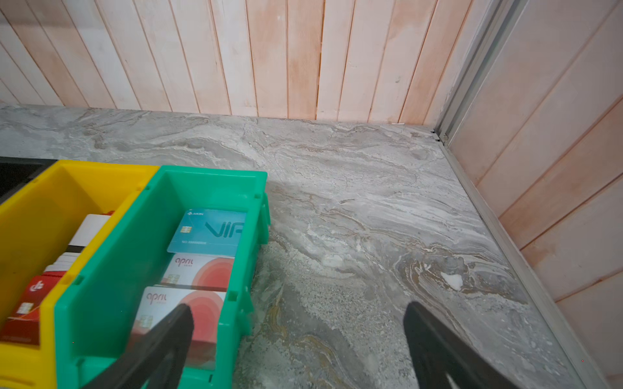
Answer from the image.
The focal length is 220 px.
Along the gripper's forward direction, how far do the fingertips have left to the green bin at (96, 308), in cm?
4.7 cm or so.
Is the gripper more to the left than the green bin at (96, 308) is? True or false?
false
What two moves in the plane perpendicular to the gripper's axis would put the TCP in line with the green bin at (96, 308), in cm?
Go 14.7 cm left and 5.8 cm down.
